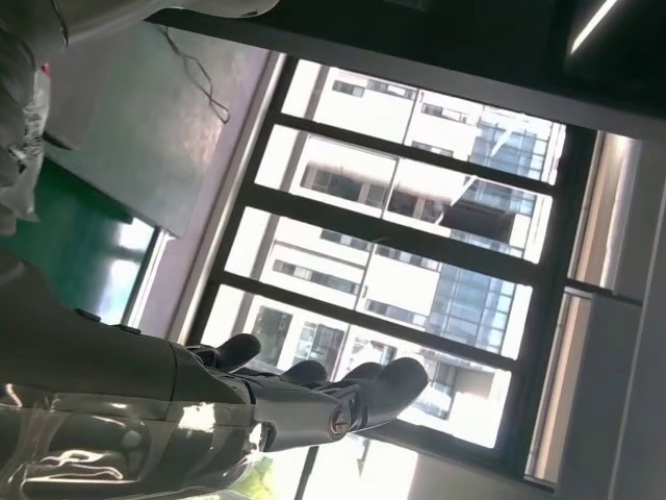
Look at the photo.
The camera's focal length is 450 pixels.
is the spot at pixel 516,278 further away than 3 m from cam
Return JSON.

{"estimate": false}

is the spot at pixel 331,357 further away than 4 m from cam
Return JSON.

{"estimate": false}

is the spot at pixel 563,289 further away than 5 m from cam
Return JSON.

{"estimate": false}

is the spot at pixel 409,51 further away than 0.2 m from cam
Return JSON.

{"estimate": true}

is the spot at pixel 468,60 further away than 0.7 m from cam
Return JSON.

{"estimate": false}

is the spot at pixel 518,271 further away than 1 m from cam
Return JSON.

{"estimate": true}

